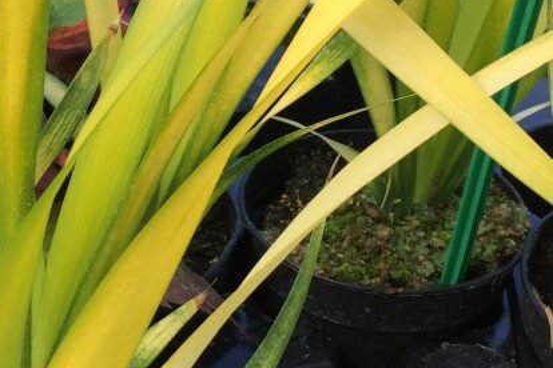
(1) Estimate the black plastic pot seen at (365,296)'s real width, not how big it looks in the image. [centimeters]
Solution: 12.4
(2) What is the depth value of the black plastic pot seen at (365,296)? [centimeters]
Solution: 74.6
